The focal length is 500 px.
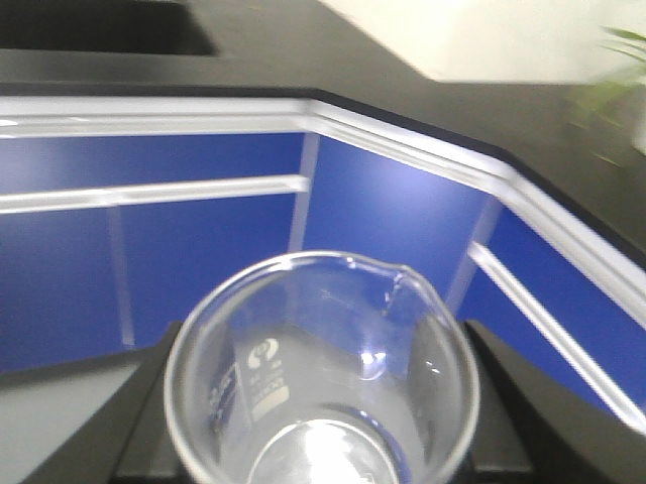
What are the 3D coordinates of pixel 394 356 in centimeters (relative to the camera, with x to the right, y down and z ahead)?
(1.6, 2.9, 11.1)

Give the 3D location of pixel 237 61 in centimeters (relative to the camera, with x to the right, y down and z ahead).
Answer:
(-17.5, -33.3, 103.0)

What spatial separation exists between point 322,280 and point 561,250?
0.843 m

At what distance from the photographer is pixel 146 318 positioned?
114.5cm

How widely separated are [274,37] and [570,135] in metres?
0.698

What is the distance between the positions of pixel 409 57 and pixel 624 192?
0.583m

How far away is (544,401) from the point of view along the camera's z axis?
81 millimetres

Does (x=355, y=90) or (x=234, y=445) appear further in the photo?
(x=355, y=90)

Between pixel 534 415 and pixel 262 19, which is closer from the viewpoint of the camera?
pixel 534 415

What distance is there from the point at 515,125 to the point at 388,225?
0.328 metres

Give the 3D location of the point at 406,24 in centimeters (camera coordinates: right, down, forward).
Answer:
(19.6, -47.3, 119.9)

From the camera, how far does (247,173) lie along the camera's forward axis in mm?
1039

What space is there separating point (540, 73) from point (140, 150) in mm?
967

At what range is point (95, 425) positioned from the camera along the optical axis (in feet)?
0.263

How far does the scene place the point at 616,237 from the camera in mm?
729

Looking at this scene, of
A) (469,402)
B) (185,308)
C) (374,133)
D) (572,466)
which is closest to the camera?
(572,466)

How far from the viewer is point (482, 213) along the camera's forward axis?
100.5 cm

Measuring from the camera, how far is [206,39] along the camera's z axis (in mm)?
1136

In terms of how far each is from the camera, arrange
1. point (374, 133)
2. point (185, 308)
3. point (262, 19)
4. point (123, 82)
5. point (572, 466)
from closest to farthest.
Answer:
point (572, 466) → point (123, 82) → point (374, 133) → point (185, 308) → point (262, 19)

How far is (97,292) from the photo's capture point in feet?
3.431

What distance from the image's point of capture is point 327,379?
0.116m

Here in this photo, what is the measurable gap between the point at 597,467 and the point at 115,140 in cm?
91.8
